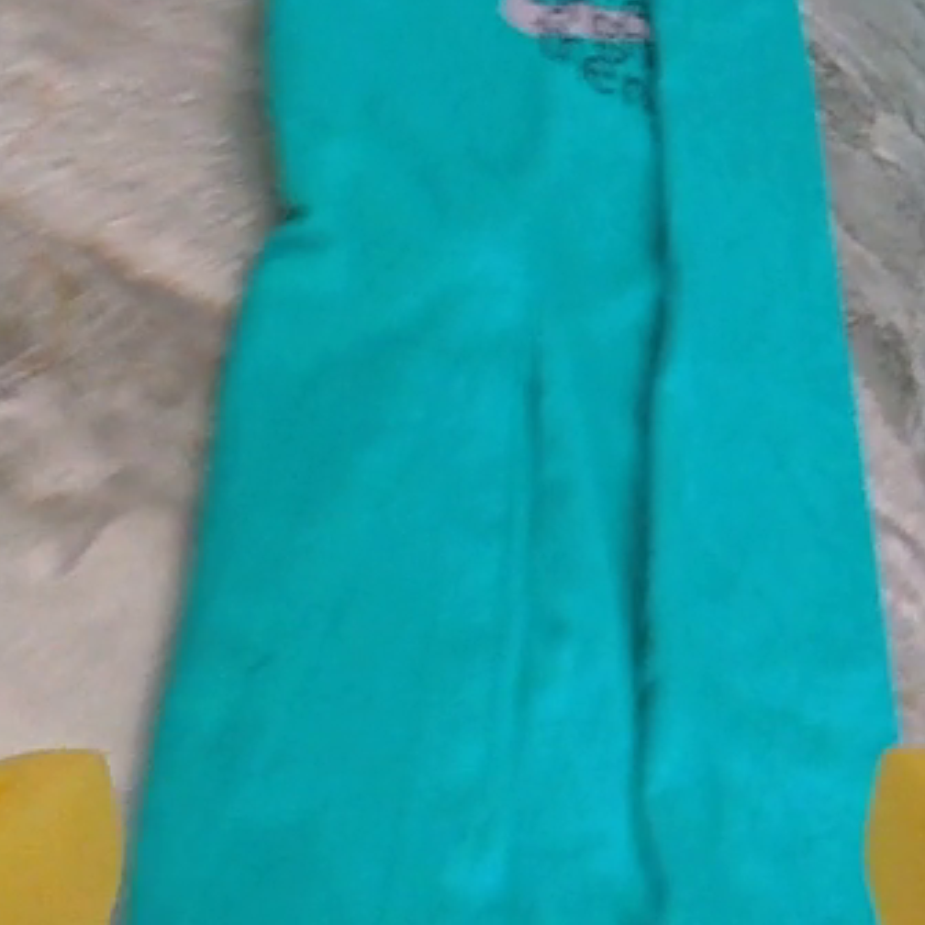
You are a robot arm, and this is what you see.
sensor-to-teal cloth near <527, 725> distance: 24.6 cm.
the teal cloth near <527, 725> lateral displacement relative to the gripper: Right 0.9 cm.
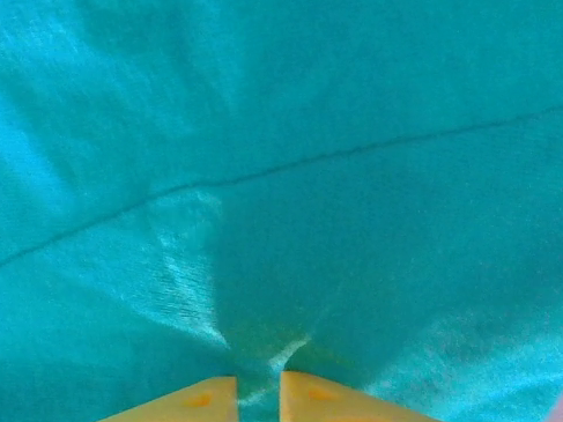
sensor-to-teal cloth near <177, 167> distance: 7.5 cm.
the teal cloth near <177, 167> lateral displacement relative to the gripper: Left 1.4 cm.
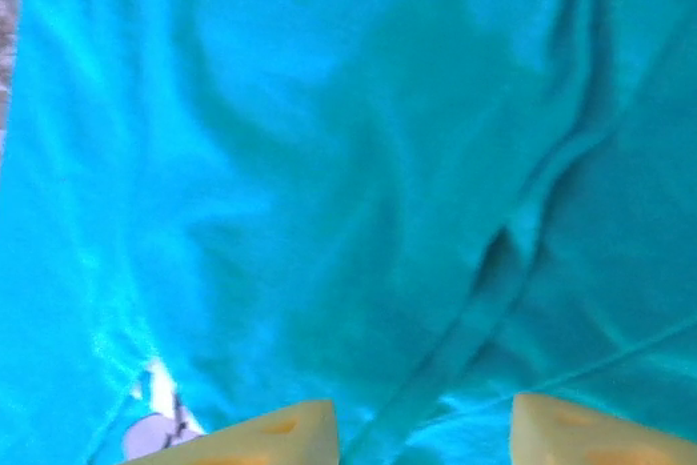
sensor-to-teal cloth near <412, 164> distance: 11.0 cm.
the teal cloth near <412, 164> lateral displacement relative to the gripper: Left 0.2 cm.
